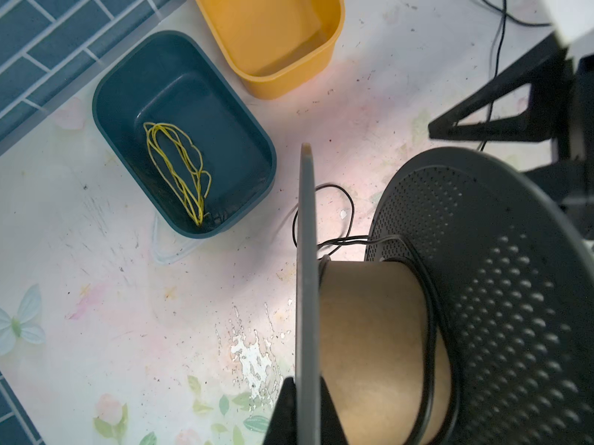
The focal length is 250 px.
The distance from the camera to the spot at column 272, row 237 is 37.7 centimetres.
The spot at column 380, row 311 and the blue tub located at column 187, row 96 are 41.8 centimetres apart.
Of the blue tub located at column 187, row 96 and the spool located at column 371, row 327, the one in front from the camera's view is the spool.
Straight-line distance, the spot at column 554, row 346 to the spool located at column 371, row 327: 5.3 centimetres.
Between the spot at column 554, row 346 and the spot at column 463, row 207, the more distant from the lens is the spot at column 463, row 207.
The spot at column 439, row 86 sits 38.4 centimetres from the camera.
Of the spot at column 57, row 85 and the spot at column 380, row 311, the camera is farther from the spot at column 57, row 85.
